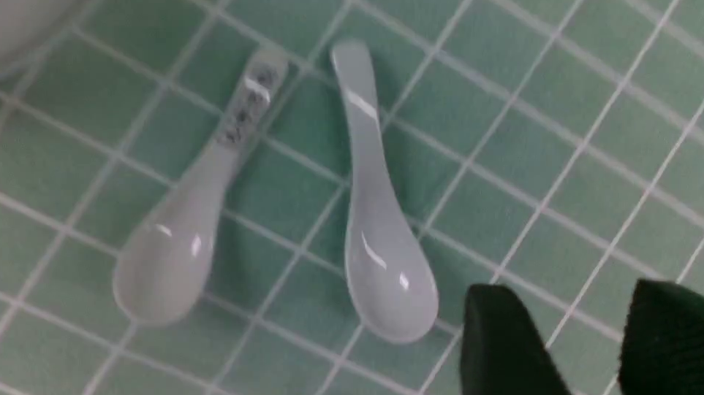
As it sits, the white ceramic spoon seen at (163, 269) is 26 millimetres tall.
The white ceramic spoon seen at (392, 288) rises 32 millimetres from the table.
